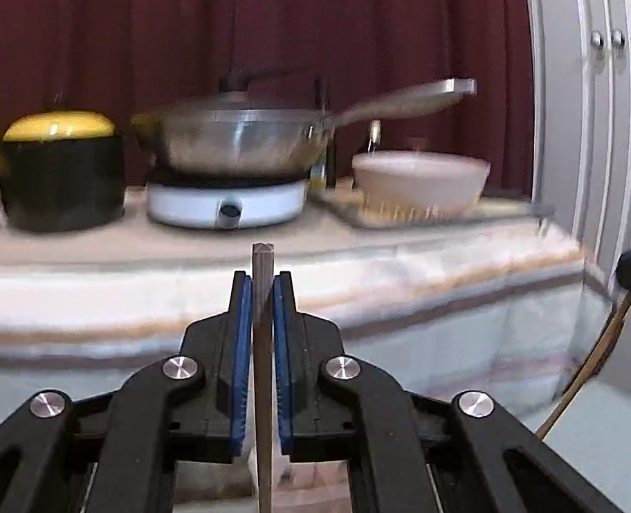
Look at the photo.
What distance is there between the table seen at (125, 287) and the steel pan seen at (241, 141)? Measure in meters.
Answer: approximately 0.231 meters
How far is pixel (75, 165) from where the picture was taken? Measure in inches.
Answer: approximately 20.4 inches
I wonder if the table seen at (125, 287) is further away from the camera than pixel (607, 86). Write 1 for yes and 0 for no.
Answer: 0
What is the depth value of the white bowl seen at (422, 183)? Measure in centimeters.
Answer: approximately 58.7 centimeters
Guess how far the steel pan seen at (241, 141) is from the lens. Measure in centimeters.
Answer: approximately 51.7 centimeters
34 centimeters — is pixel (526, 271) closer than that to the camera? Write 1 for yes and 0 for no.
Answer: 0
